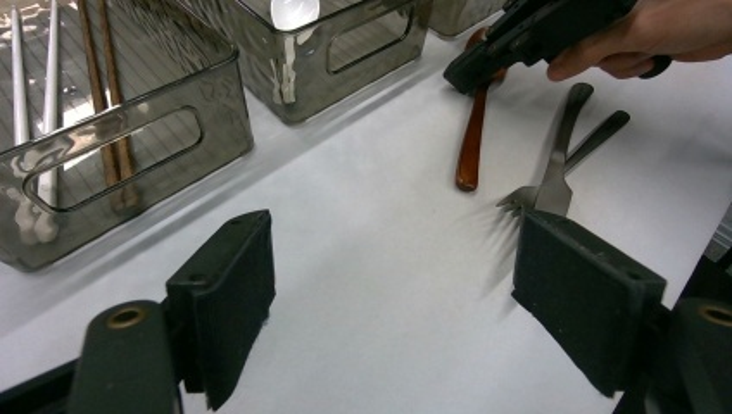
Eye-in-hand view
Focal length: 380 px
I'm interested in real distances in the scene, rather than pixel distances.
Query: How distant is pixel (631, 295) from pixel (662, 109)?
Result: 0.358 metres.
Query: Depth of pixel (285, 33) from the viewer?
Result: 0.213 metres.
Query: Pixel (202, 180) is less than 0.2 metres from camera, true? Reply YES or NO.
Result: NO.
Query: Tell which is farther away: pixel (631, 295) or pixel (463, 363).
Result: Pixel (463, 363).
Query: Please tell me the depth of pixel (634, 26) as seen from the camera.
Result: 0.224 metres.
